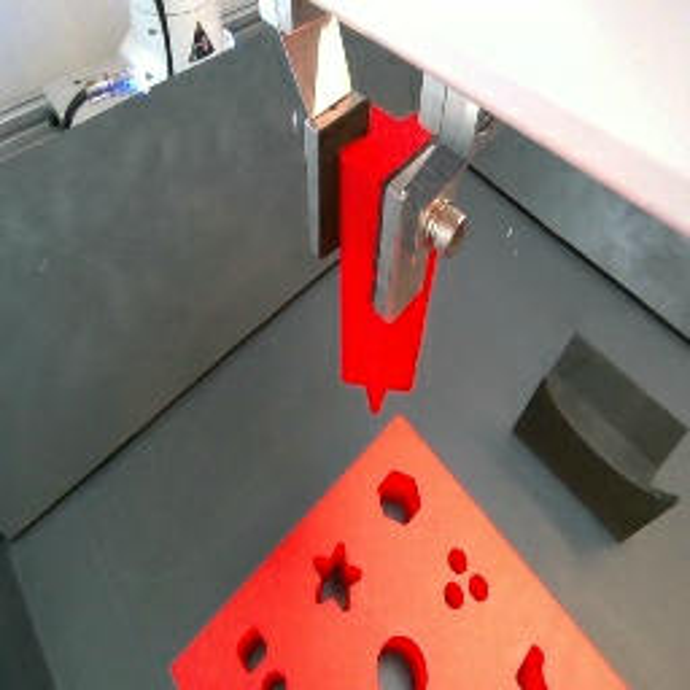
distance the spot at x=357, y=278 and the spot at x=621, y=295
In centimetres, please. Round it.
The distance is about 50 centimetres.
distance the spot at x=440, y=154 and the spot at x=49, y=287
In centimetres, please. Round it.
The distance is about 36 centimetres.
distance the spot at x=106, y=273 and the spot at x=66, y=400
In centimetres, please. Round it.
The distance is about 9 centimetres.
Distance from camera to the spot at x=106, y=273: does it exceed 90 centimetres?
no
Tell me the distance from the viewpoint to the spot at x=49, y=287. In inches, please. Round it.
That's 14 inches.
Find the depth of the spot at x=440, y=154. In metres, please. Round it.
I'd estimate 0.12 metres.
